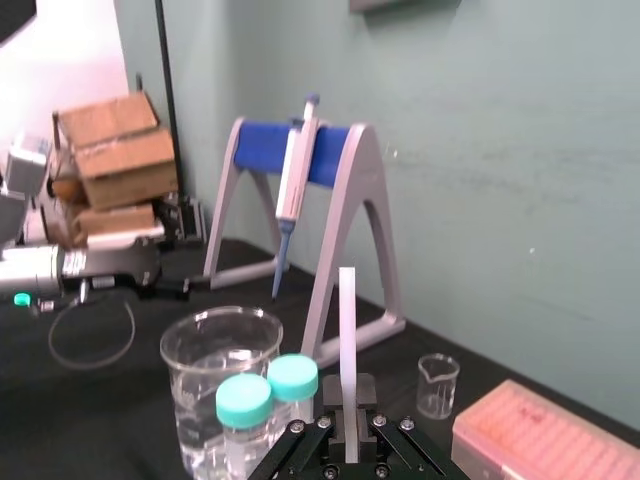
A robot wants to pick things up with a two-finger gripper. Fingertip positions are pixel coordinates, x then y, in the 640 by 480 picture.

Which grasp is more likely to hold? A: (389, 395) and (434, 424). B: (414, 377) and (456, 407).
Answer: B

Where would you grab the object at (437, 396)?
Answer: [[405, 384], [467, 398]]

